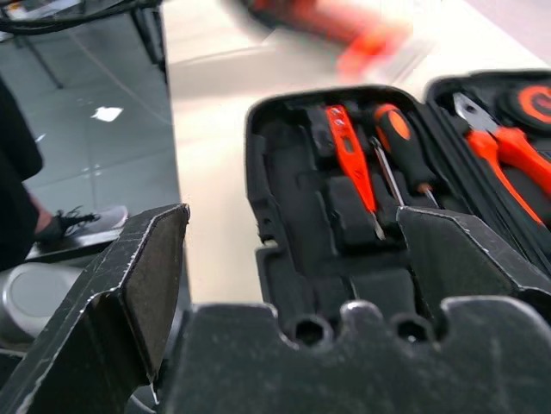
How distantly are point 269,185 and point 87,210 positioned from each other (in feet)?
3.379

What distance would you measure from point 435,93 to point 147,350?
0.293m

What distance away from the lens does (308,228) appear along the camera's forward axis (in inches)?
8.91

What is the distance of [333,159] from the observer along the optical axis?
0.253m

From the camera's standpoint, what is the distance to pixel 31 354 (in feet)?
0.166

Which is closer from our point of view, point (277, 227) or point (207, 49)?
point (277, 227)

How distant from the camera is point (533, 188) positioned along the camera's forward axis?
0.228m

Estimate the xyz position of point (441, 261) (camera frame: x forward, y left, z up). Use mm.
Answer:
(80, -39, -13)

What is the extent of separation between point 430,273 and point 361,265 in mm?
121

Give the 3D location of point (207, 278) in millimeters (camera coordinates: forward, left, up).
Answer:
(211, 41, -45)

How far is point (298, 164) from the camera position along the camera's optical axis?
0.259m

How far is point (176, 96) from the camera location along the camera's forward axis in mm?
324

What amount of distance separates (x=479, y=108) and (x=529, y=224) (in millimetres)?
110

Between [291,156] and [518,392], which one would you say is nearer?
[518,392]

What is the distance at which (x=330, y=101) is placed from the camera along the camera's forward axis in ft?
0.919

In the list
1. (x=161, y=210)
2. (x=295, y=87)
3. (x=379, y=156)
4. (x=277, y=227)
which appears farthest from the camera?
(x=295, y=87)

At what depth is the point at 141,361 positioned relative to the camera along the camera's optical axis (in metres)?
0.065

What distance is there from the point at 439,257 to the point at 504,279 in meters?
0.021

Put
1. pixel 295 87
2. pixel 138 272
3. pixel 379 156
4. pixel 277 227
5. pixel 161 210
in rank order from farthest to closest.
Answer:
pixel 295 87 → pixel 379 156 → pixel 277 227 → pixel 161 210 → pixel 138 272

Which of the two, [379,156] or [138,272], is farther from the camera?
[379,156]

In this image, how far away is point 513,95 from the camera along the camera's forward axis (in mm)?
274

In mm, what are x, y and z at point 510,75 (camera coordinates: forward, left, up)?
(288, -201, 110)

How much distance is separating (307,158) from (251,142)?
4.5 cm
